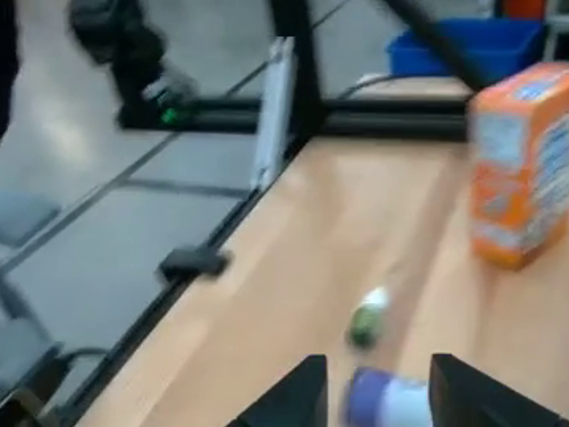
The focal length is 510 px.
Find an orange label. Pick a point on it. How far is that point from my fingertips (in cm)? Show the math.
Where the fingertips would meet: pixel (378, 373), depth ≈ 10.9 cm
Orange label: pixel (531, 111), depth ≈ 29.4 cm
Forward = object depth − fingertip depth = 29.4 − 10.9 = 18.5 cm
Right of the fingertips ≈ 10.7 cm
Down from the fingertips ≈ -11.9 cm
Straight-line distance = √(forward² + right² + down²) = √(18.5² + 10.7² + (-11.9)²) = 24.5 cm
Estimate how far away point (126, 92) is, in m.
0.636
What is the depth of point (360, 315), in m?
0.333
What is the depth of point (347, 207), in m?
0.462
